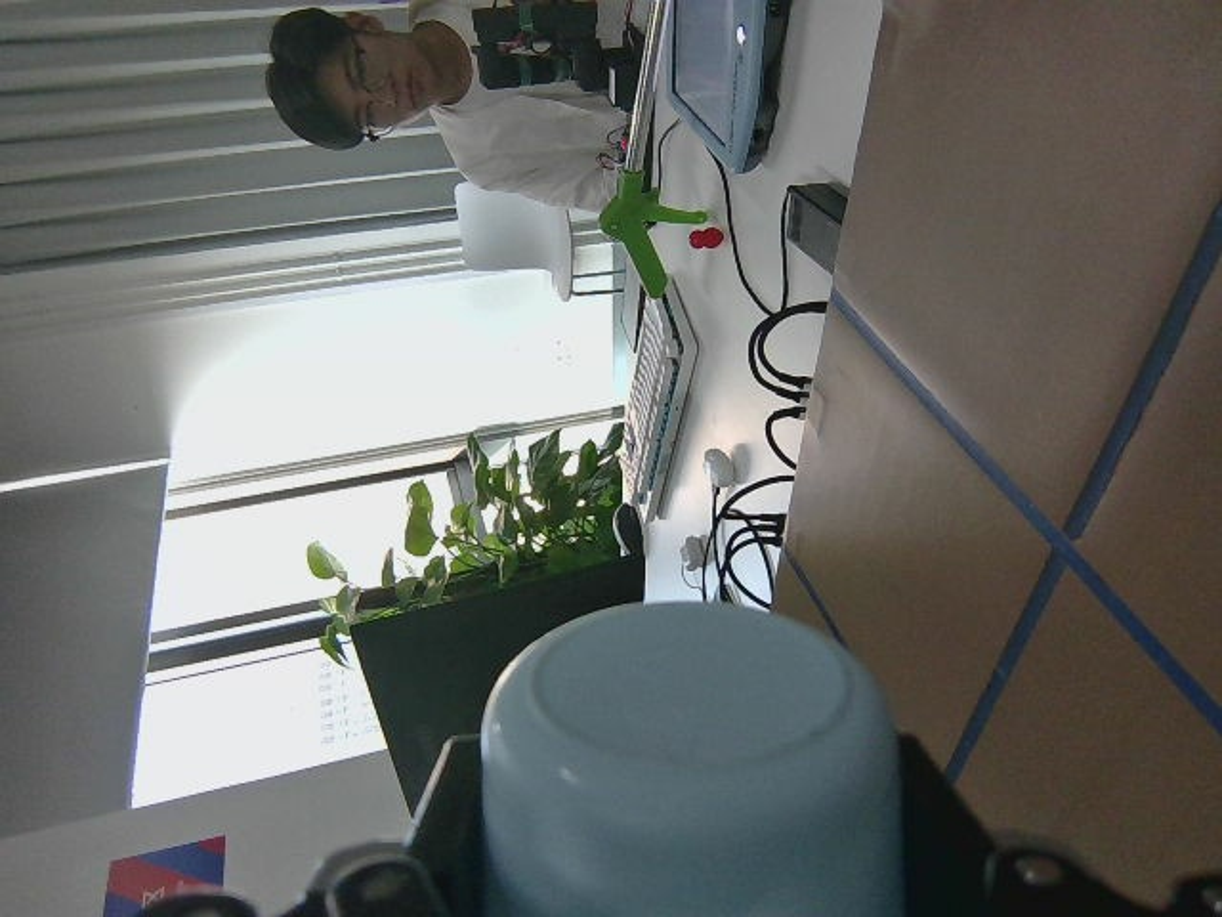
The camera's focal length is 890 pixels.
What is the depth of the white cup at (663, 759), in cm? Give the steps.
Actual size ≈ 5.6 cm
Endpoints: (484, 759), (896, 759)
Size in pixels = 896 - 484 = 412 px
Distance from the camera = focal length * actual size / size in pixels = 890 * 5.6 / 412 = 12.1 cm
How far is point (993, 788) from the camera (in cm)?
50.6
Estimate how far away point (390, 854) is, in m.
0.113
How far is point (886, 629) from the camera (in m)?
0.594
